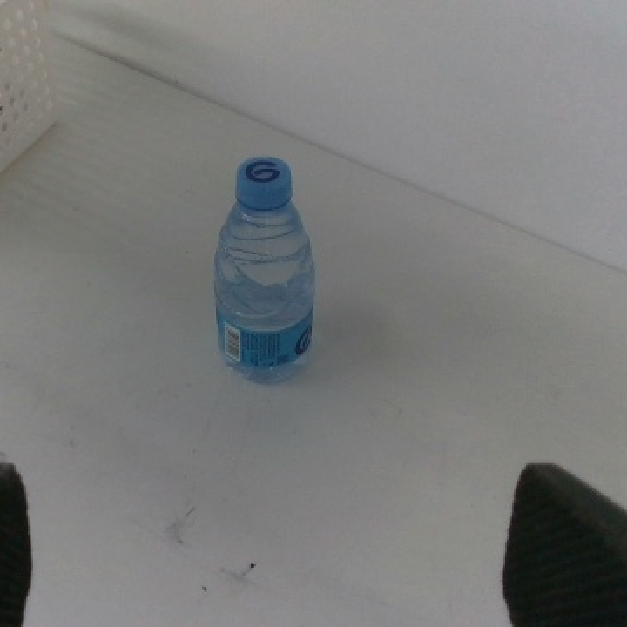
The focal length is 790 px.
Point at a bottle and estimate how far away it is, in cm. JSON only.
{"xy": [263, 255], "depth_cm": 45.6}
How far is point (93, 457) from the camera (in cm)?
52.3
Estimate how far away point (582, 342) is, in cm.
58.5
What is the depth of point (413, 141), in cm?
65.7
